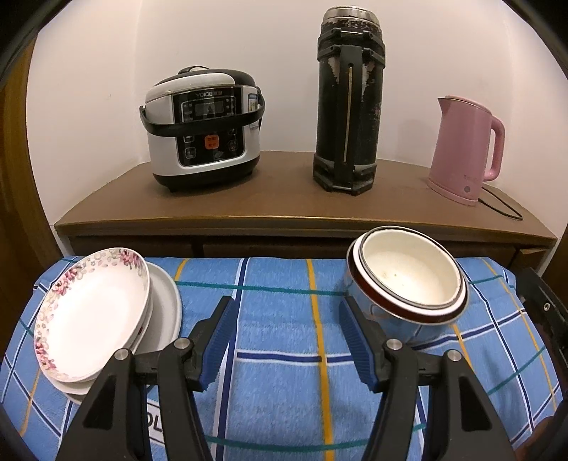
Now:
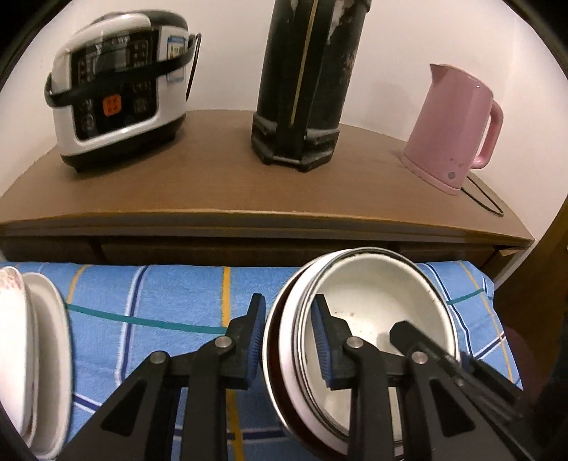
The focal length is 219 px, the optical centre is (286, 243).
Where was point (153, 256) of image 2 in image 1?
[248, 253]
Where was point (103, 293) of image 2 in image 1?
[212, 273]
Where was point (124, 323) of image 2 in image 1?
[235, 290]
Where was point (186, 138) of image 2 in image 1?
[261, 173]
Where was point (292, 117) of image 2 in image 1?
[344, 156]
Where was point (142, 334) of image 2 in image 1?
[250, 295]
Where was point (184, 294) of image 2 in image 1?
[281, 272]
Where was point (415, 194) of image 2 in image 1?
[437, 207]
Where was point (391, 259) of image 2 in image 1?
[415, 235]
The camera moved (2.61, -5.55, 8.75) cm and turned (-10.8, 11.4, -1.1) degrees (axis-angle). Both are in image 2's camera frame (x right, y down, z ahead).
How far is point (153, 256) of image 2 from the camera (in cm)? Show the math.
Same point in image 1: (248, 253)
Lens distortion: too large to triangulate
Depth by eye: about 18.7 cm
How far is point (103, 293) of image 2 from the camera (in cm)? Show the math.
Same point in image 1: (212, 273)
Lens distortion: too large to triangulate
Depth by eye: about 13.7 cm
